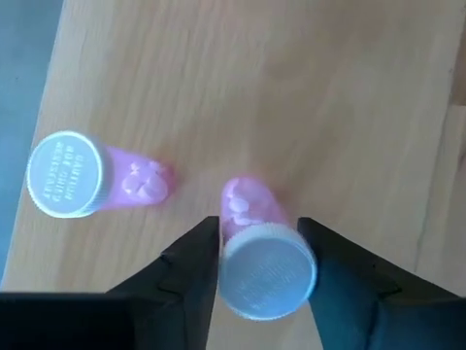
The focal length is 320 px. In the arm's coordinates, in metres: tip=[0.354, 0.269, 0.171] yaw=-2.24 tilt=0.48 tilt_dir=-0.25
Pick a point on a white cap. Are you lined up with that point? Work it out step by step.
White cap: at (268, 265)
Going straight down, the gripper lands at: (264, 232)
Gap right in the picture ≈ 0.004 m
Gap up in the picture ≈ -0.006 m
Picture right, in the arm's axes = (cos(yaw), sin(yaw)) = (cos(-2.24), sin(-2.24)) = (-0.620, -0.784)
Picture up, in the arm's axes = (-sin(yaw), cos(yaw)) = (0.784, -0.620)
Move = gap right × picture right + gap up × picture up = 0.004 × (-0.620, -0.784) + (-0.006) × (0.784, -0.620) = (-0.007, 0.001) m
Target = tip + move = (0.354, 0.269) + (-0.007, 0.001) = (0.347, 0.270) m
Distance to move = √((-0.007)² + 0.001²) = 0.007 m
Lined up (within 0.02 m)? 0.007 < 0.02, so yes
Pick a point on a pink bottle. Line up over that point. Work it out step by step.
Pink bottle: at (87, 178)
Going straight down, the gripper lands at: (264, 232)
Gap right in the picture ≈ -0.048 m
Gap up in the picture ≈ 0.017 m
Picture right, in the arm's axes = (cos(yaw), sin(yaw)) = (cos(-2.24), sin(-2.24)) = (-0.620, -0.784)
Picture up, in the arm's axes = (-sin(yaw), cos(yaw)) = (0.784, -0.620)
Move = gap right × picture right + gap up × picture up = -0.048 × (-0.620, -0.784) + 0.017 × (0.784, -0.620) = (0.043, 0.027) m
Target = tip + move = (0.354, 0.269) + (0.043, 0.027) = (0.397, 0.296) m
Distance to move = √(0.043² + 0.027²) = 0.051 m
Lined up already (within 0.02 m)? 0.051 ≥ 0.02, so no
